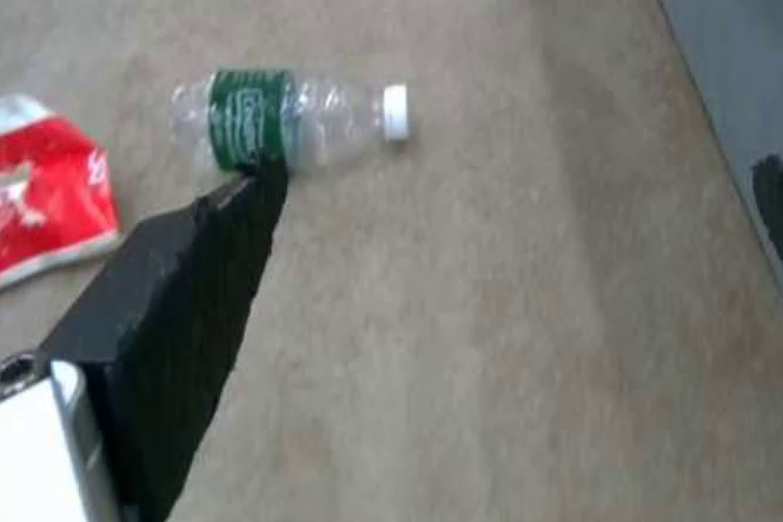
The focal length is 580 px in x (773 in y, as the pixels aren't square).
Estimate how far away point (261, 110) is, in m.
0.428
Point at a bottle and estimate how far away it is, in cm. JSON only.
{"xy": [240, 118], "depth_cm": 42.5}
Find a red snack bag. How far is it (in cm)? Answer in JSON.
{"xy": [10, 185], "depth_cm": 42.2}
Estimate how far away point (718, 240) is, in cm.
39.9
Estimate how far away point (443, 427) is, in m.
0.345
